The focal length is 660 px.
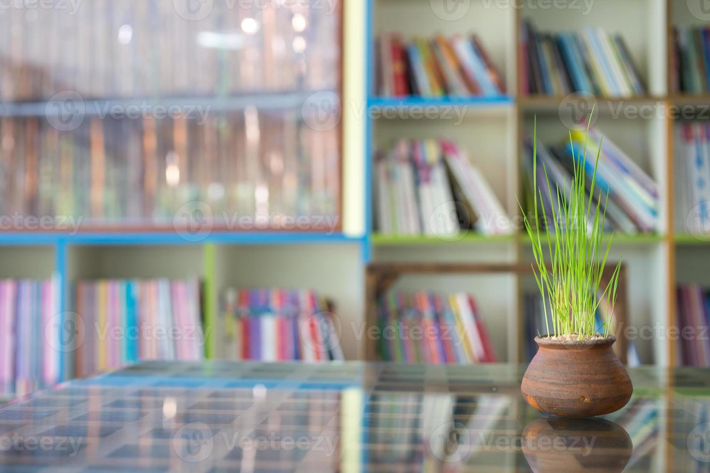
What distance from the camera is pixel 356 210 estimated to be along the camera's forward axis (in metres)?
2.26

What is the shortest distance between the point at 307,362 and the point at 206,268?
1127 mm

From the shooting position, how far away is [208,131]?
7.68 ft

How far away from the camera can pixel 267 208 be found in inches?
91.2

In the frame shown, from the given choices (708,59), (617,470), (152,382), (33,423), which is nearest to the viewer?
(617,470)

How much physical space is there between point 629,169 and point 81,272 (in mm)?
1964

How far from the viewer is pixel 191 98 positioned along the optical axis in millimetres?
2336

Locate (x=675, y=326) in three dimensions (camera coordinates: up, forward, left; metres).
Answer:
(-0.30, 2.21, -1.07)

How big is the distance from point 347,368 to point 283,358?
1156 millimetres

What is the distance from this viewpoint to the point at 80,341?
2.31m

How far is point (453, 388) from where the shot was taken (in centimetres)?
98

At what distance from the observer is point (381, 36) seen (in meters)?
2.38

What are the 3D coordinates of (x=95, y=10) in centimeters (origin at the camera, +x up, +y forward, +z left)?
(80, 235, 92)

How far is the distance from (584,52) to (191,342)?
5.55 feet

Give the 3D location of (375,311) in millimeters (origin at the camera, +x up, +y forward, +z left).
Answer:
(-179, 1584, -48)

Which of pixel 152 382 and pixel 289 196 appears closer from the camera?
pixel 152 382

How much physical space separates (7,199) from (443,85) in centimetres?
161

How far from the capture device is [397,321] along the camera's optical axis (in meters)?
2.22

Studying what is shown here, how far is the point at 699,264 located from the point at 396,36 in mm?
1388

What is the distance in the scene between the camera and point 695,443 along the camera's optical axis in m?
0.69

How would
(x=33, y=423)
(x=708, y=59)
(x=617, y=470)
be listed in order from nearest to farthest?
(x=617, y=470), (x=33, y=423), (x=708, y=59)

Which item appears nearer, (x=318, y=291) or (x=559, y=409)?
(x=559, y=409)

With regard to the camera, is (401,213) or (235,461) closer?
(235,461)
